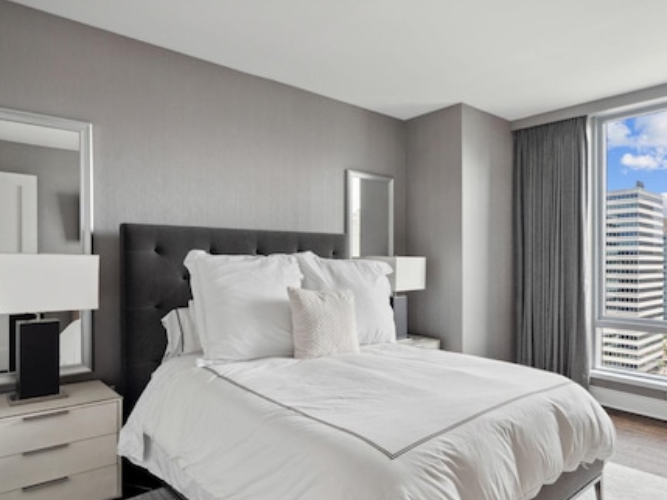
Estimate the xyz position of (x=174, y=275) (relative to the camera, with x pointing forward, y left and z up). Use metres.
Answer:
(3.05, 0.94, -0.16)

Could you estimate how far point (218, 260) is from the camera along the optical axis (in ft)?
9.38

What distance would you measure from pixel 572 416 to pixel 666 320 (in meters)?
2.34

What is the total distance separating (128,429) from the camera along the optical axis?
257cm

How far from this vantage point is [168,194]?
10.6 ft

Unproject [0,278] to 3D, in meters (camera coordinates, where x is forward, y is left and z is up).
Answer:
(2.41, 1.51, -0.14)

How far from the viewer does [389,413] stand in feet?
5.61

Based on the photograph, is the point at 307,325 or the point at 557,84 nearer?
the point at 307,325

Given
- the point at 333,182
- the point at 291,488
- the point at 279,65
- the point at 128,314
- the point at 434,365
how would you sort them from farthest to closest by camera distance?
the point at 333,182
the point at 279,65
the point at 128,314
the point at 434,365
the point at 291,488

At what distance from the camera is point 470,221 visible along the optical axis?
13.2 feet

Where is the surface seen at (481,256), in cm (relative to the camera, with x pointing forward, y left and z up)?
(413, -134, -6)

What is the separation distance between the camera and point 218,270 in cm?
278

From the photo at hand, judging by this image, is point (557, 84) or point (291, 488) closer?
point (291, 488)

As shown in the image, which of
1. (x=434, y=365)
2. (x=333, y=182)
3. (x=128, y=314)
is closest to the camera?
(x=434, y=365)

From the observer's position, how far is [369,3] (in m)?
2.55

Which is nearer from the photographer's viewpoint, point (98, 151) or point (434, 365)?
point (434, 365)

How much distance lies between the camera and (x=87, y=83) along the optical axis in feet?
9.83

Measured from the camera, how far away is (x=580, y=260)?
12.8ft

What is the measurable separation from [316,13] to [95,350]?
7.55 feet

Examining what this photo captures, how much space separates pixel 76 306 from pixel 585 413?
8.24ft

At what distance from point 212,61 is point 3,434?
247 cm

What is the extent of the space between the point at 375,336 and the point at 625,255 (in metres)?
2.45

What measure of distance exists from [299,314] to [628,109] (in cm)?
325
